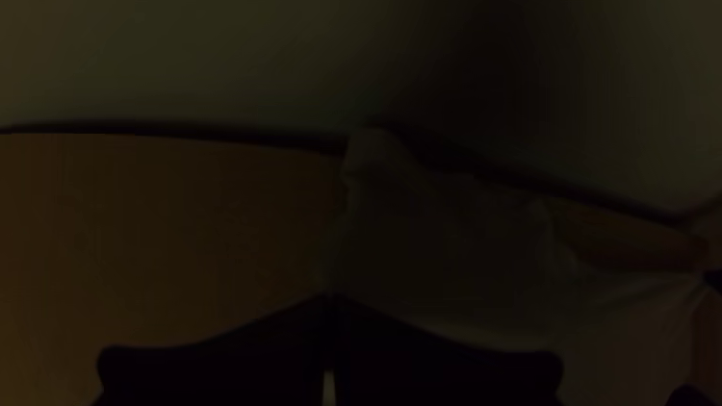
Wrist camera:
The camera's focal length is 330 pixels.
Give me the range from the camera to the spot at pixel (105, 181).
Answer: 17.6 cm.
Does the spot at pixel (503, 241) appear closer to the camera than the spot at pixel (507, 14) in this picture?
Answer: No.
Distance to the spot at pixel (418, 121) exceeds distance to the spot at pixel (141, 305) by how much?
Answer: 7.5 cm.
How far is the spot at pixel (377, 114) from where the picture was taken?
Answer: 22.2 cm.
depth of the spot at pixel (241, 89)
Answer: 19.0 cm.
